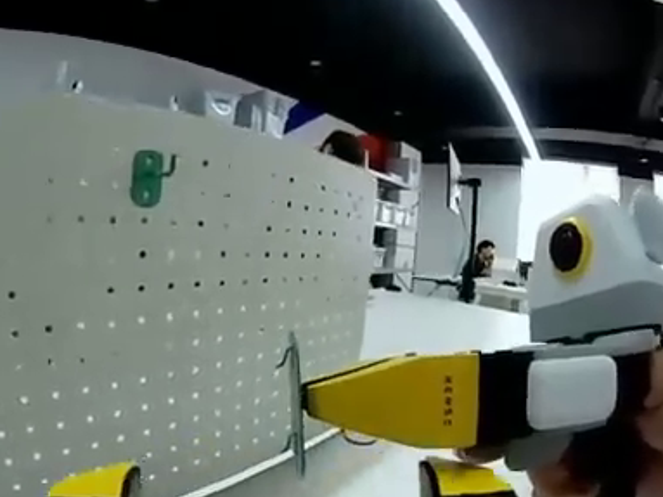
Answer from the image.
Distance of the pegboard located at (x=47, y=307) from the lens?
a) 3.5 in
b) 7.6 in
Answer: b
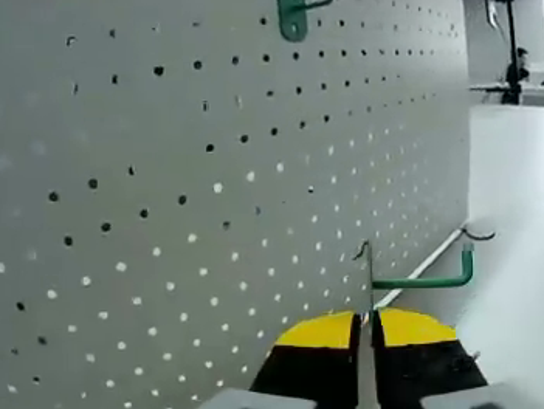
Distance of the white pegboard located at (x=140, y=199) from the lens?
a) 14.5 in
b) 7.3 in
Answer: b
